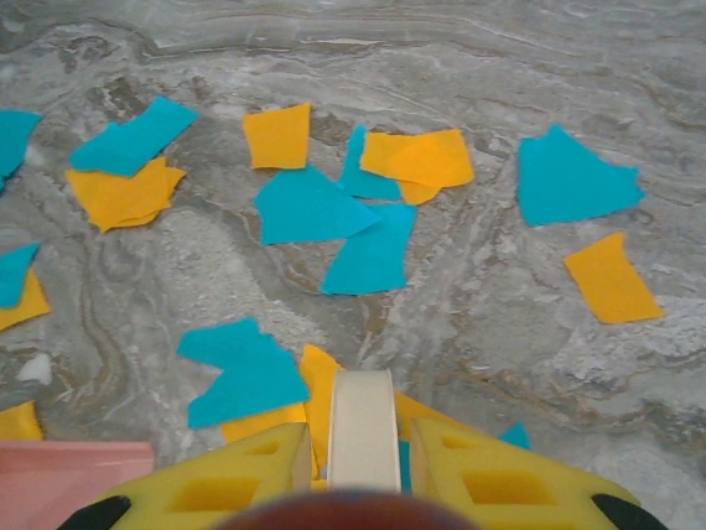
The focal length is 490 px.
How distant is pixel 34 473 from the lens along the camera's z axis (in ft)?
0.801

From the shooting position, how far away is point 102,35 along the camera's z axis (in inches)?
17.01

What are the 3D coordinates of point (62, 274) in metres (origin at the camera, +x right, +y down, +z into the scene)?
(-0.188, 0.006, 0.312)

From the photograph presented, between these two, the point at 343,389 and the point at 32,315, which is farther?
the point at 32,315

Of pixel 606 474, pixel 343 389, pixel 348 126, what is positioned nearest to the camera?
pixel 343 389

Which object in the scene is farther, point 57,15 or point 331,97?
point 57,15

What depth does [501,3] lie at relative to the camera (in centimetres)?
41.1

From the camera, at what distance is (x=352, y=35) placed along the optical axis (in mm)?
405

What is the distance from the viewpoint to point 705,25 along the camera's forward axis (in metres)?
0.378

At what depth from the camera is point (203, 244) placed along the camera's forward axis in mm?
315

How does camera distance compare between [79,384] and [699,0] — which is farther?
[699,0]

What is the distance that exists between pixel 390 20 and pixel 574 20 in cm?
15.1

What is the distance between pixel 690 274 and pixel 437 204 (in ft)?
0.501

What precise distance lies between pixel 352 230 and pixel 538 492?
0.812ft

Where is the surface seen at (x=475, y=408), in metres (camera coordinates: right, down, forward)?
(0.064, 0.075, 0.252)

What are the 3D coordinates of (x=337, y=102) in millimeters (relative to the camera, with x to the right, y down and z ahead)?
(-12, -124, 368)

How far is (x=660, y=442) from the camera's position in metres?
0.237

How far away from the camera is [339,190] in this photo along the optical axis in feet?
1.064

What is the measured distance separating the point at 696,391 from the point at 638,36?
0.284m

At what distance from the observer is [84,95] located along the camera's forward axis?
0.394 meters

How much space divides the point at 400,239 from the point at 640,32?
0.273 metres

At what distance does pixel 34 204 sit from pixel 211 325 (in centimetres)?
17.3

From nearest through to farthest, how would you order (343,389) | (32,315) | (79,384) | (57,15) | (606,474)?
1. (343,389)
2. (606,474)
3. (79,384)
4. (32,315)
5. (57,15)
